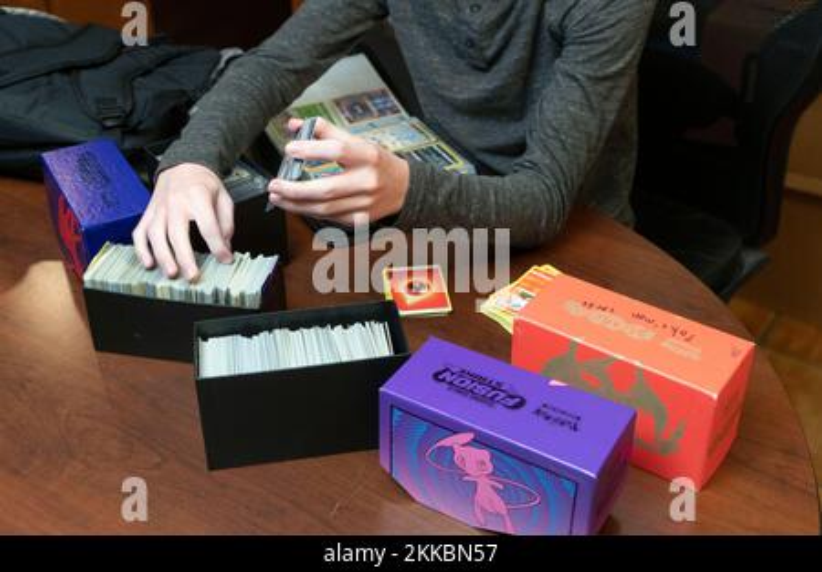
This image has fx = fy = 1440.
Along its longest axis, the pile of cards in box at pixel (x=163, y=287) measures 15.2 centimetres.
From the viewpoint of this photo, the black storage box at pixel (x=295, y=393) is 111.0 centimetres away.
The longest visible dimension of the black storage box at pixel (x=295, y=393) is 17.0 centimetres.
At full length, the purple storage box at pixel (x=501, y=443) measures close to 18.6 centimetres.
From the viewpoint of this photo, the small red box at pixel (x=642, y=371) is 109.1 centimetres away.
